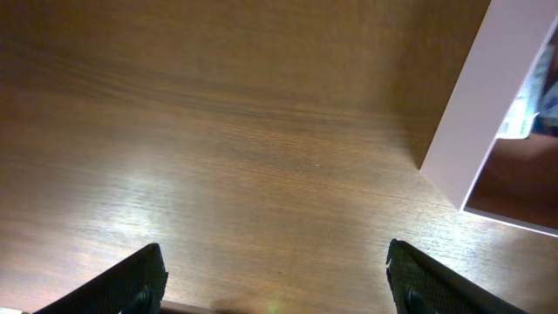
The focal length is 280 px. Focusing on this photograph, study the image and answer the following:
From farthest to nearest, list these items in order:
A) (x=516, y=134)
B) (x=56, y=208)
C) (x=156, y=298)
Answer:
(x=56, y=208) → (x=516, y=134) → (x=156, y=298)

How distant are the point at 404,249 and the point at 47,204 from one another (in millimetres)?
491

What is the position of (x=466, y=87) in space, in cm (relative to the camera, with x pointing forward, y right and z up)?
(26.7, 17.6, 6.7)

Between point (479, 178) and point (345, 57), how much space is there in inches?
8.13

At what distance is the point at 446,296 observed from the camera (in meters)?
0.064

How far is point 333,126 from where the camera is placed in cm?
32.4

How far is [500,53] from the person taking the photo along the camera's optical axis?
22.7 cm

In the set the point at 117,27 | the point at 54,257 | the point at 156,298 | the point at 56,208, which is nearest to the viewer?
the point at 156,298

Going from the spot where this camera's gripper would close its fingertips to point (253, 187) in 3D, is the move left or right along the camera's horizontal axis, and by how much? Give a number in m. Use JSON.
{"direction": "left", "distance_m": 0.034}

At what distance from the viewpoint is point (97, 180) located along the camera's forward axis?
0.380 m

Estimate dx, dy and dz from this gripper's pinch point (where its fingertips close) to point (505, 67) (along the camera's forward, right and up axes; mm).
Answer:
(122, 175, 104)

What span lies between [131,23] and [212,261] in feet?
1.038

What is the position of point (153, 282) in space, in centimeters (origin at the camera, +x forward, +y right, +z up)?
(8.7, -3.9, -3.9)

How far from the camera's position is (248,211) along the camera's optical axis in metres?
0.369

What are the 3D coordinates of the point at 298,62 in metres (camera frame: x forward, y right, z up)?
(0.307, 0.019, 0.103)

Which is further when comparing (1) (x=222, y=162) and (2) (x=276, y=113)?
(1) (x=222, y=162)

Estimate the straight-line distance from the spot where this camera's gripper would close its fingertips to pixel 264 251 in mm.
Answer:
305

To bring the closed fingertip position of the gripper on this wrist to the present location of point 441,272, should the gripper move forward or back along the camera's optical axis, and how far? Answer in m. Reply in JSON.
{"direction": "back", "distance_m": 0.026}

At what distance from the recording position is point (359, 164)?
334mm

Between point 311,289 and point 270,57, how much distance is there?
0.311 m

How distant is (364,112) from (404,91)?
4.7 cm

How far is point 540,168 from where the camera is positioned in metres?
0.311

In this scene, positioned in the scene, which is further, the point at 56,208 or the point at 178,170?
the point at 56,208

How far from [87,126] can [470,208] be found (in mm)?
436

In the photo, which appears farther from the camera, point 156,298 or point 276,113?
point 276,113

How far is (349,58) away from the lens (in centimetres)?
30.0

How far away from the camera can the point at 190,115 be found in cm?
33.9
